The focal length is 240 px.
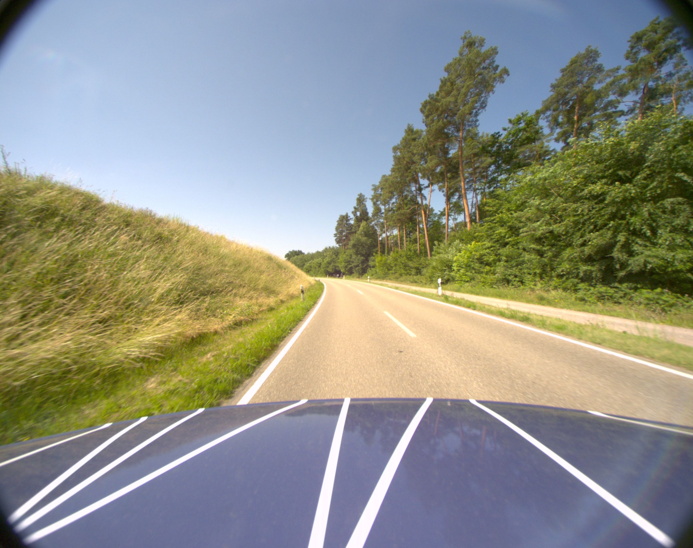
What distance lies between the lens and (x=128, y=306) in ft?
18.4

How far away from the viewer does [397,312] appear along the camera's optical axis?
33.3 ft

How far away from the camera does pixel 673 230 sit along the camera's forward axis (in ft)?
35.3

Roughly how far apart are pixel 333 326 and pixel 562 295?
561 inches

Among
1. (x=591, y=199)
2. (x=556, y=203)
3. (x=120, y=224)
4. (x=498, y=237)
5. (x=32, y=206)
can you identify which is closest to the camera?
(x=32, y=206)

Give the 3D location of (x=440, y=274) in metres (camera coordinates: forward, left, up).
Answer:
(29.52, -11.23, 0.21)

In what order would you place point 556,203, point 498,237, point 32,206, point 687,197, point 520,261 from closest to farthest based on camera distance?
point 32,206, point 687,197, point 556,203, point 520,261, point 498,237

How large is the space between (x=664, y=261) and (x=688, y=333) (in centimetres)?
417

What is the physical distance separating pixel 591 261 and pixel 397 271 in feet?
135

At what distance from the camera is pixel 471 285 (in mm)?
22276

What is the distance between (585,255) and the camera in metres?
12.4

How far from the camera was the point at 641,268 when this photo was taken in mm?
10369

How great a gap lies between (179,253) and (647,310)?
18.6 m

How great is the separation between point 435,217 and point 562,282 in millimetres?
38649

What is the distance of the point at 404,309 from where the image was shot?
10811mm

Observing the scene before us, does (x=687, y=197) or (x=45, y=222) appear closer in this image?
(x=45, y=222)

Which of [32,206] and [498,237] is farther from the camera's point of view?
[498,237]

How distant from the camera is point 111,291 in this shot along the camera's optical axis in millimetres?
6259

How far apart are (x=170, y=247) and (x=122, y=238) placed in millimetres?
3564

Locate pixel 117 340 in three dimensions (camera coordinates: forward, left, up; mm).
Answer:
(4499, 4261, -1179)

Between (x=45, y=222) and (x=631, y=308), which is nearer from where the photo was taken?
(x=45, y=222)

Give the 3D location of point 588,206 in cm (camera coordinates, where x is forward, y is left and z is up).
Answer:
(1248, -1233, 357)

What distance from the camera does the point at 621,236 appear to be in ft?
36.1
